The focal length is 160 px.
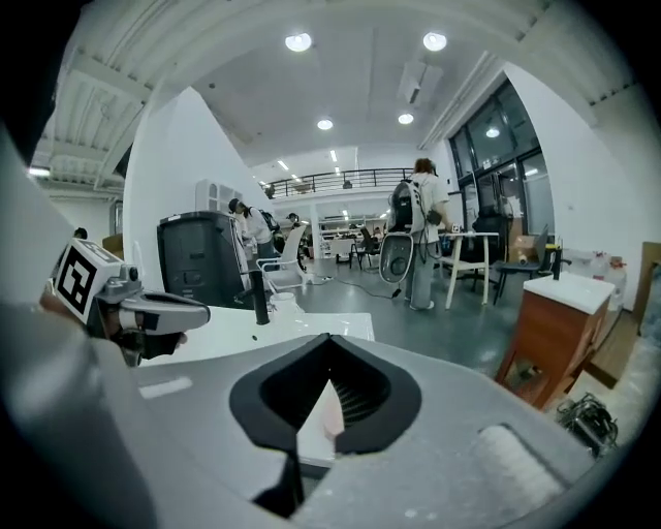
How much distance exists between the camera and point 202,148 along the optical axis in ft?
6.02

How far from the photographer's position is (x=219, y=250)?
105.4 centimetres

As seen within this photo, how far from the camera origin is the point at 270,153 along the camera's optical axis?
19.117ft

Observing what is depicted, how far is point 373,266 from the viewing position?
377.4 centimetres

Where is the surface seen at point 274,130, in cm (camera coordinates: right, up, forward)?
(-214.5, 505.7, 484.0)

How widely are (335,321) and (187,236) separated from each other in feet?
3.96

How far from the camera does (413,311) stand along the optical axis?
54.14 inches

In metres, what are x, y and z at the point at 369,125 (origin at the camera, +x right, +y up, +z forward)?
(1.464, 5.006, 4.616)

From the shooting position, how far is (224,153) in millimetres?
2397

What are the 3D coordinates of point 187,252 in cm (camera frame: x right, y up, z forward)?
(-104.6, 6.2, 91.7)

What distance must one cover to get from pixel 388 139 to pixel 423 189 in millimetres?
5907

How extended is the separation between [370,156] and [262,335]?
6978 millimetres

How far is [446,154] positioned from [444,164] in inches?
14.95

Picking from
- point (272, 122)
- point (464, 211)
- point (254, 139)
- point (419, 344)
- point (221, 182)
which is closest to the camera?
point (419, 344)

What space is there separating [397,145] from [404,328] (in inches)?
276.30

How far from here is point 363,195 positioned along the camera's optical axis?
5.65m

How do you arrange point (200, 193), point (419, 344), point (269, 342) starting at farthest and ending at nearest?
point (200, 193) → point (419, 344) → point (269, 342)

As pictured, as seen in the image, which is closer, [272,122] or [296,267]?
[296,267]

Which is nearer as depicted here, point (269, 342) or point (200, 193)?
point (269, 342)

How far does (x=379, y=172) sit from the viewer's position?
217.09 inches

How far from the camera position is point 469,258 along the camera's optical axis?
1603 mm

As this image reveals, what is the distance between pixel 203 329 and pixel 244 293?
23.9cm
